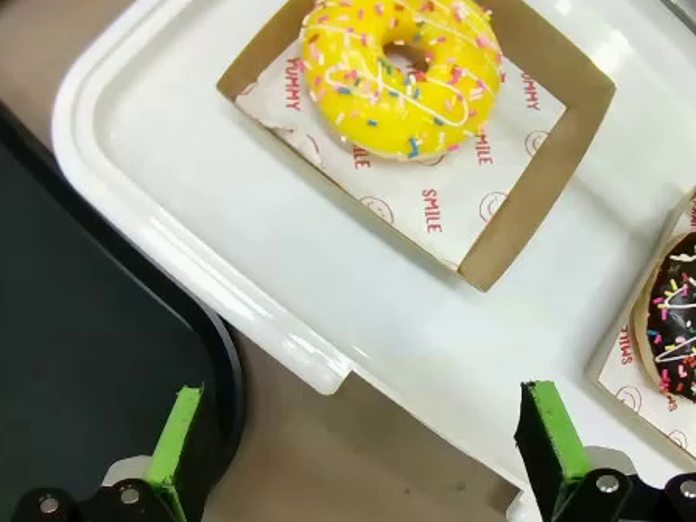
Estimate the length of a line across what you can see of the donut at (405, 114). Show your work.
Real size ≈ 9.0 cm
Edges: (302, 63), (500, 63)
Apparent size = 500 - 302 = 198 px
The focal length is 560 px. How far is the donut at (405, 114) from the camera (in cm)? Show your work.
Distance = focal length · real size / apparent size = 560 · 9.0 / 198 = 25.5 cm
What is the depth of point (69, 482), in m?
0.208
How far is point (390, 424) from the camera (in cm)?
24.8
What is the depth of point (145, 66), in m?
0.237
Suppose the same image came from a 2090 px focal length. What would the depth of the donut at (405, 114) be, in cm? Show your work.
Distance = focal length · real size / apparent size = 2090 · 9.0 / 198 = 95.0 cm
